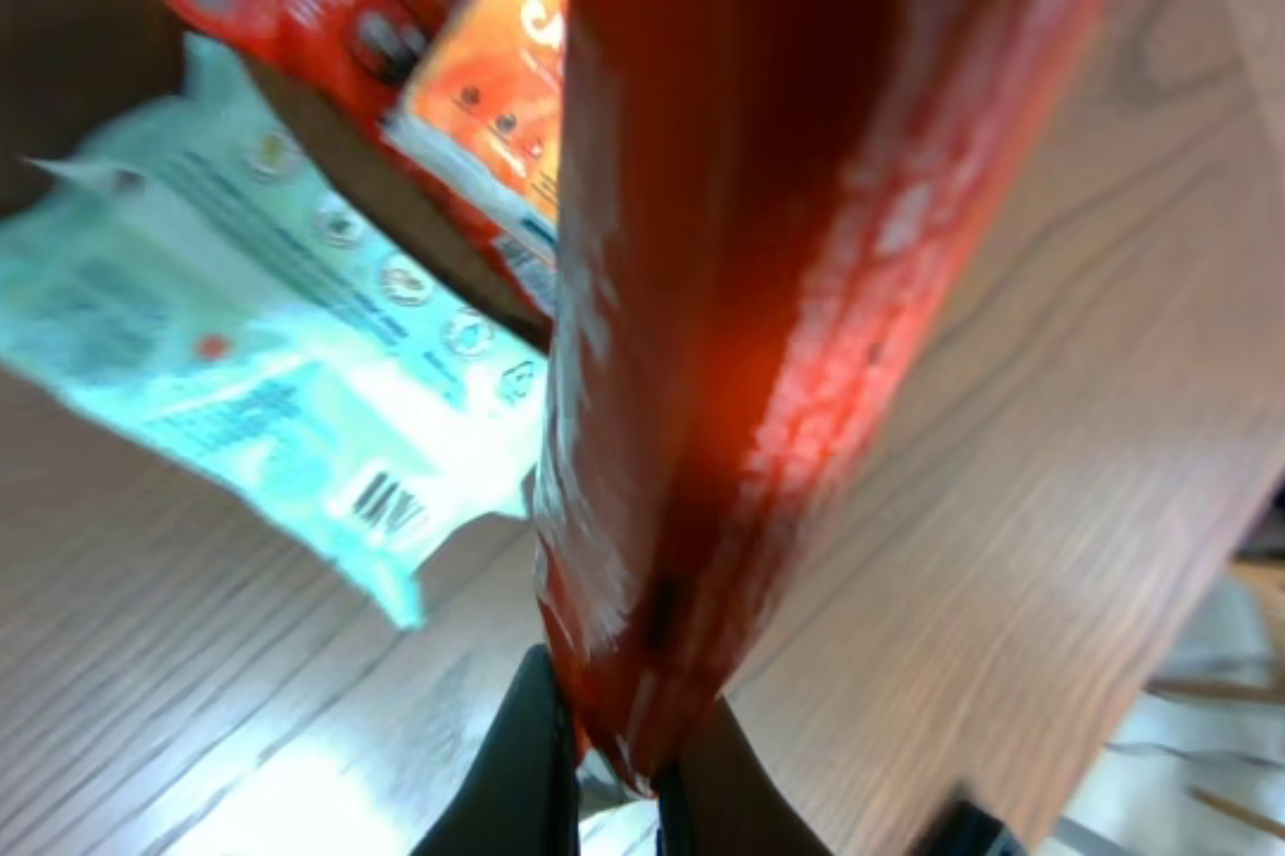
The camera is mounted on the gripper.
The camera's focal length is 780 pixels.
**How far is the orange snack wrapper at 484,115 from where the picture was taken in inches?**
approx. 5.8 in

